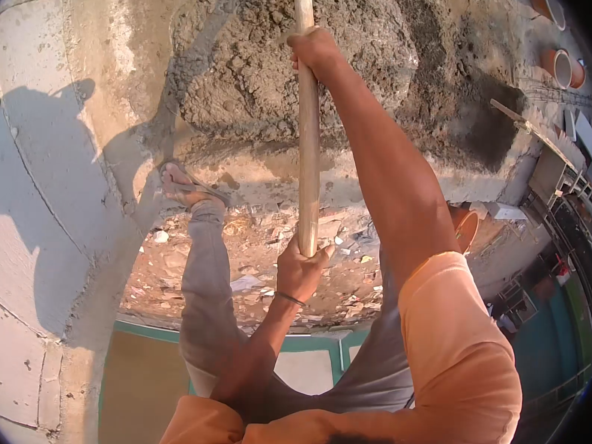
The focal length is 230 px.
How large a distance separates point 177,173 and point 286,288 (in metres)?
0.483

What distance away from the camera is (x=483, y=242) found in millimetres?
1308

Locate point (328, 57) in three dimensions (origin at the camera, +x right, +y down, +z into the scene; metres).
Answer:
(0.050, -0.224, 0.253)

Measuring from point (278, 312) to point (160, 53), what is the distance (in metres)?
0.703

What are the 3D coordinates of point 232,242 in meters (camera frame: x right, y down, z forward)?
(-0.313, 0.103, 1.103)

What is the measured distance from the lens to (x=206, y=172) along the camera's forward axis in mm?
641

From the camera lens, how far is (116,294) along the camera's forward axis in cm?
42.3

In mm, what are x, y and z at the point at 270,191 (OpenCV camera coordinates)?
(-80, -97, 719)

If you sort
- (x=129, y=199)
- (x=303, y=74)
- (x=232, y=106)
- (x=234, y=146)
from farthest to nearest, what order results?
(x=234, y=146) > (x=232, y=106) > (x=129, y=199) > (x=303, y=74)

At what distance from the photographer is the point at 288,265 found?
1.213 feet

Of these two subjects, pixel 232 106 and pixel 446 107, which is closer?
pixel 232 106

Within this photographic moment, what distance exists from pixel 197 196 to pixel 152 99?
0.315 metres

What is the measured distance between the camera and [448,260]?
17.4 centimetres

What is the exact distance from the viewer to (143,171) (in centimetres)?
56.6

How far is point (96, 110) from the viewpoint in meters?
0.319

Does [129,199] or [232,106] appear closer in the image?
[129,199]

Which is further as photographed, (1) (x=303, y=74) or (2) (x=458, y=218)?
(2) (x=458, y=218)

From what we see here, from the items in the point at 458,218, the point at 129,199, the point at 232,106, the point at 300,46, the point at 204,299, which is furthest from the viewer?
the point at 458,218

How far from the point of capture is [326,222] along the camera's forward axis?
101.9 centimetres

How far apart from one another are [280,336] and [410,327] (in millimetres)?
228

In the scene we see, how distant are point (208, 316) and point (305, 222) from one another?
0.293 meters

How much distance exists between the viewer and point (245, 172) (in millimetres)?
656

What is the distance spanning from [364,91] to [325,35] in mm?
125
